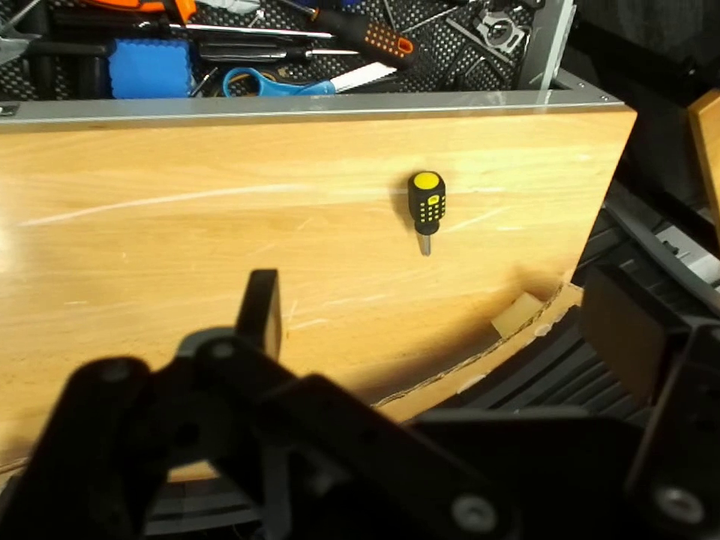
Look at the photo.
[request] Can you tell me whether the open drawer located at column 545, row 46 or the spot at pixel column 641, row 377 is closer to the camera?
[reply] The spot at pixel column 641, row 377 is in front.
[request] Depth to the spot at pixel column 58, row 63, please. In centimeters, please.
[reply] I'd say 44.6cm.
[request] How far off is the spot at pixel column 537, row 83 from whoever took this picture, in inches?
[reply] Around 22.9in.
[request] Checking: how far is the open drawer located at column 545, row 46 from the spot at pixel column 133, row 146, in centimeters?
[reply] Estimated: 40.8cm.
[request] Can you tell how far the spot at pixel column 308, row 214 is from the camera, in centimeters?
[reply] Its depth is about 50.3cm.
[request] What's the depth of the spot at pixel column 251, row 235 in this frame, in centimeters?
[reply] Looks like 50.0cm.
